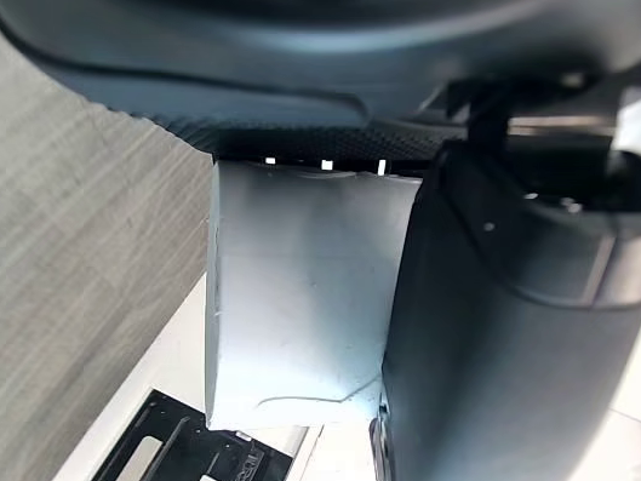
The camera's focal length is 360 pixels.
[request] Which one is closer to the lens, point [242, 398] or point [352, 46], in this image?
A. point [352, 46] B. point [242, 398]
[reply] A
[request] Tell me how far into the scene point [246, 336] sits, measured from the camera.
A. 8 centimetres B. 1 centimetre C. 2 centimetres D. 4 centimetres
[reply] A
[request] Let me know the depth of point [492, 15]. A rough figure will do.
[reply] 4 centimetres.
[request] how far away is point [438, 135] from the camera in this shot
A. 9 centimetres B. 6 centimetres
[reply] B
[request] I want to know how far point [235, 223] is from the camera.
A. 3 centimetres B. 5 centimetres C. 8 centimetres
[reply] C
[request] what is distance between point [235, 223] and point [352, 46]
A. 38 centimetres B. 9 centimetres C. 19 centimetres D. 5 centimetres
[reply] D
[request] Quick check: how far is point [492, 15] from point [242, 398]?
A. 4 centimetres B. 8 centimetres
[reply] B
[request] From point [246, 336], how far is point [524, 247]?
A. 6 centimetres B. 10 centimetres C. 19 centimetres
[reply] A
